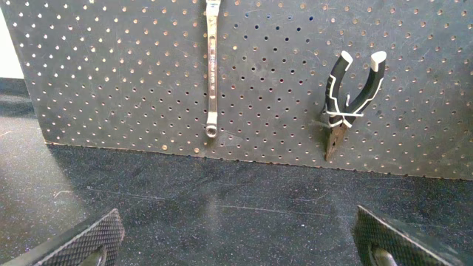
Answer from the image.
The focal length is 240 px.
<question>In the wrist camera image, what side-to-side and up-down translation aligns the tool tip with the pegboard located at <112, 52>?
[A] left: 18.2cm, then down: 2.7cm
[B] left: 18.2cm, then up: 2.7cm
[C] right: 18.2cm, then up: 2.7cm
[D] right: 18.2cm, then down: 2.7cm</question>
<answer>[B] left: 18.2cm, then up: 2.7cm</answer>
<question>The pegboard located at <112, 52> is how far from the camera?
[A] 61.8cm
[B] 32.9cm</question>
<answer>[B] 32.9cm</answer>
<question>How far forward along the gripper's axis does the pliers located at <342, 117> sit relative to the gripper's fingertips?
[A] 10.1cm
[B] 47.3cm
[C] 102.7cm
[D] 21.8cm</question>
<answer>[D] 21.8cm</answer>
<question>For alignment with the pliers located at <342, 117>, would you move the gripper left or right?
[A] right
[B] left</question>
<answer>[A] right</answer>
